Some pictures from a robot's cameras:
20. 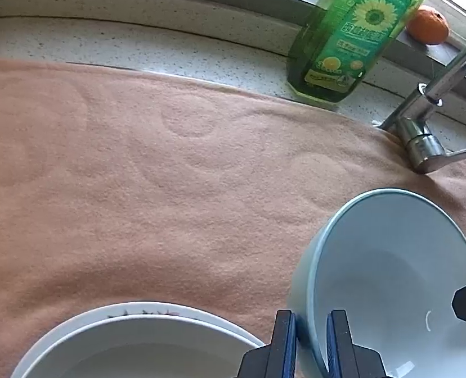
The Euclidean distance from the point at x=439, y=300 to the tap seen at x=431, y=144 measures 23.4 centimetres.
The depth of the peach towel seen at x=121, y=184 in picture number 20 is 24.8 centimetres.
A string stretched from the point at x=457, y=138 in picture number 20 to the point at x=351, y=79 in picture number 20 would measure 26.3 centimetres.
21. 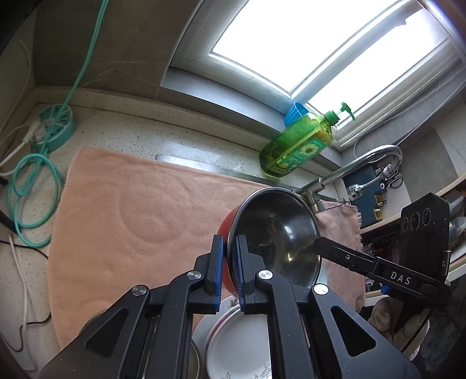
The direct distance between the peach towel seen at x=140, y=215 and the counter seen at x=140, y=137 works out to 18.1 centimetres.
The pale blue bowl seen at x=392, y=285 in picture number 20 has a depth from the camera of 15.9 centimetres.
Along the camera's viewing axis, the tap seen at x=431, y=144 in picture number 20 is 32.8 centimetres out.
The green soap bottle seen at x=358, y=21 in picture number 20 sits 31.7 centimetres from the camera.
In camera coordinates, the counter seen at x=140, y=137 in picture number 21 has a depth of 32.6 centimetres.
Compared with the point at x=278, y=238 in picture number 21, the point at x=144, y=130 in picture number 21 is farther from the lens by 16.2 centimetres.
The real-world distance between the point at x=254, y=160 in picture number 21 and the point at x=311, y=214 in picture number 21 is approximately 33.4 centimetres.
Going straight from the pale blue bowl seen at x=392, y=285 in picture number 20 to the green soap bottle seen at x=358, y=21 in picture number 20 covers 28.2 centimetres.
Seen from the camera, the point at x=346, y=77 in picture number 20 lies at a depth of 38.3 centimetres.
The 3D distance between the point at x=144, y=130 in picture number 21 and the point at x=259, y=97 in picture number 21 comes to 33.2 centimetres.
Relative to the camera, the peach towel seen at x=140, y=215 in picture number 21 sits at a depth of 23.9 centimetres.
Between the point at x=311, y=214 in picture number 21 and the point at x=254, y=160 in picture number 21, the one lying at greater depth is the point at x=254, y=160 in picture number 21.
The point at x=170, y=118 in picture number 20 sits 29.5 centimetres from the camera.
